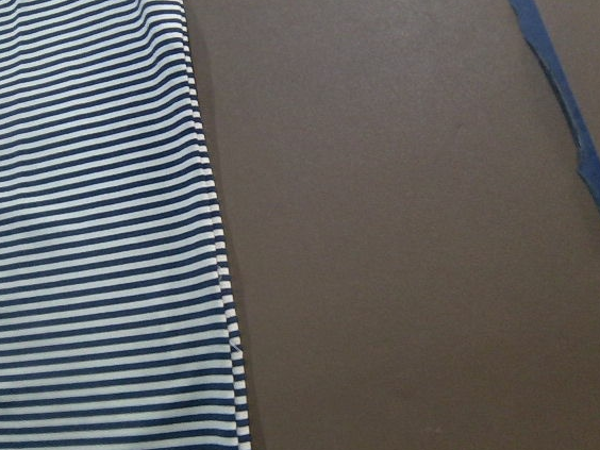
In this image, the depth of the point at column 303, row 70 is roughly 0.243 m.
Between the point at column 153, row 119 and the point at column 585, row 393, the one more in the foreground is the point at column 585, row 393.
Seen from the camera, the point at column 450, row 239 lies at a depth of 0.210 m.
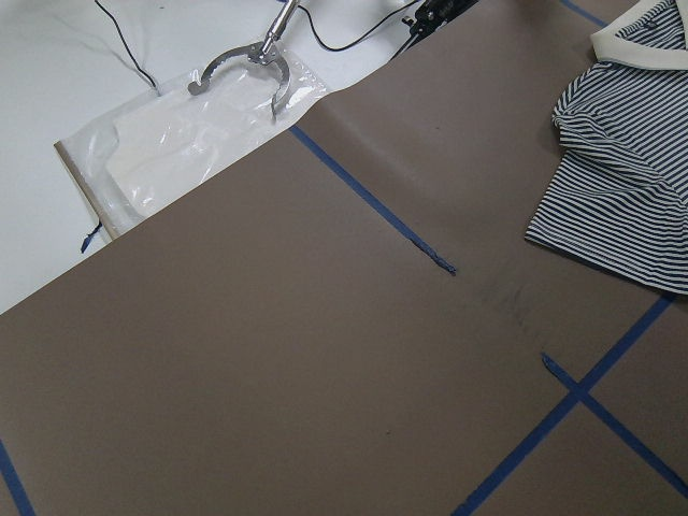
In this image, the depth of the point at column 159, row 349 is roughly 0.455 m.
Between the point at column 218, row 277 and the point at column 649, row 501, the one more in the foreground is the point at column 649, row 501.
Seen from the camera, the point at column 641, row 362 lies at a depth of 0.431 m.
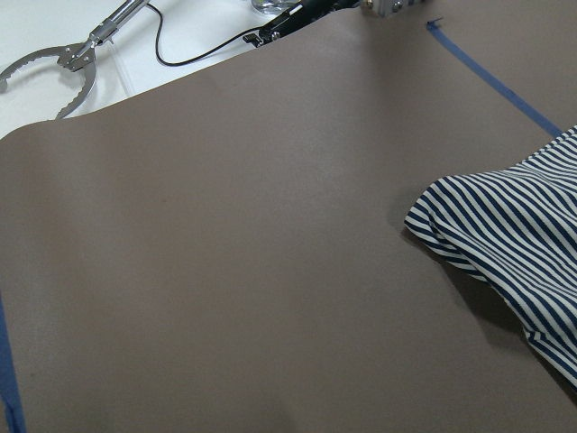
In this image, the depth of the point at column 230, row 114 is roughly 0.339 m.
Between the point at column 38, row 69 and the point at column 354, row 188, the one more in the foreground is the point at column 354, row 188.
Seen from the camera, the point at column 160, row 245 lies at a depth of 0.279 m.
